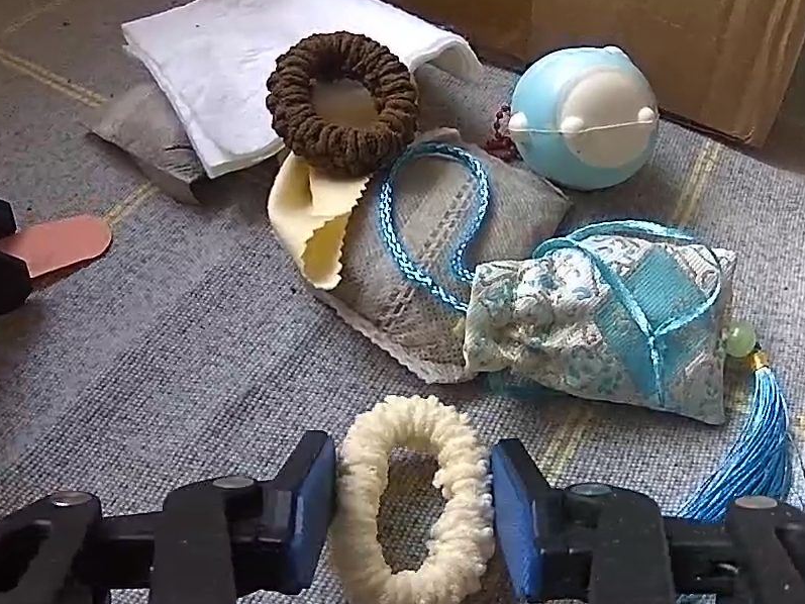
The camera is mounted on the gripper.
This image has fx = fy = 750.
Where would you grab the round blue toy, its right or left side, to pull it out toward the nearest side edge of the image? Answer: Right
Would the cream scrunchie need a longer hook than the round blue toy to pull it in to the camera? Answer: No
